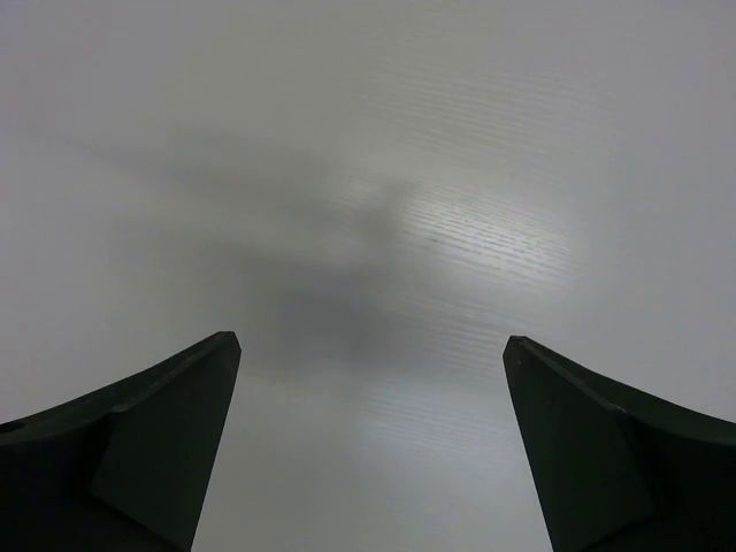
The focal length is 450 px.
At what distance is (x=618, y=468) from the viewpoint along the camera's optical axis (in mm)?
81

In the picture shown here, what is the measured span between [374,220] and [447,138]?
66mm

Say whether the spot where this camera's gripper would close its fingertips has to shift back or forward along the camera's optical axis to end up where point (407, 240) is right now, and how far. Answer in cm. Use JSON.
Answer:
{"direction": "forward", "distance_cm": 13.2}

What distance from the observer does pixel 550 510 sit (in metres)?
0.112

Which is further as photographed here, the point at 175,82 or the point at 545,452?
the point at 175,82

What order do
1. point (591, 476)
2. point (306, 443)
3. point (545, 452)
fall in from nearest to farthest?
point (591, 476), point (545, 452), point (306, 443)

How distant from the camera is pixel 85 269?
0.286 meters

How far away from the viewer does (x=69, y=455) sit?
69mm

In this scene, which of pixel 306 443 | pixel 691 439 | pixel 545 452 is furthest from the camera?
pixel 306 443

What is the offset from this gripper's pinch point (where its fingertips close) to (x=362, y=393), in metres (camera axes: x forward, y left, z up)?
(0.146, 0.006, -0.051)

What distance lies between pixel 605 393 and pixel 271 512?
0.280 meters

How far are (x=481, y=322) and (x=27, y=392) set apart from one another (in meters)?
0.303

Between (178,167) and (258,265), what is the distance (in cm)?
7.7

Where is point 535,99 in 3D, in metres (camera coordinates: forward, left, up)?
(0.268, -0.095, 0.108)

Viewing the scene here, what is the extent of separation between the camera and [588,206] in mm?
276

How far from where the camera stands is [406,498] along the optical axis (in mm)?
304

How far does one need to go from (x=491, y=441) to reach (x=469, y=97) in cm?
21.8

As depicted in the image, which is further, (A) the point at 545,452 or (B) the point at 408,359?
(B) the point at 408,359

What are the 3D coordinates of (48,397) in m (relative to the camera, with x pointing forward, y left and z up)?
(0.298, 0.218, -0.077)

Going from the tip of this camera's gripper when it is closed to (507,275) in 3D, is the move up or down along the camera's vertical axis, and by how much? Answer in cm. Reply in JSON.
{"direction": "up", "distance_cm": 2.5}

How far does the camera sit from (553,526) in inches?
4.37

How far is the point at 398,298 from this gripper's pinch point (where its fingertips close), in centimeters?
13.8

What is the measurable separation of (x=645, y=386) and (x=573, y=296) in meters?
0.079

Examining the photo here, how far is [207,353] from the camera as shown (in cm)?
12.5

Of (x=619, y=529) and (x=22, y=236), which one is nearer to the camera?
(x=619, y=529)

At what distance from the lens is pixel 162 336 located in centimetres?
29.1

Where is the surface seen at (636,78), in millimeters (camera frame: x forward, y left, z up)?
(265, -154, 120)
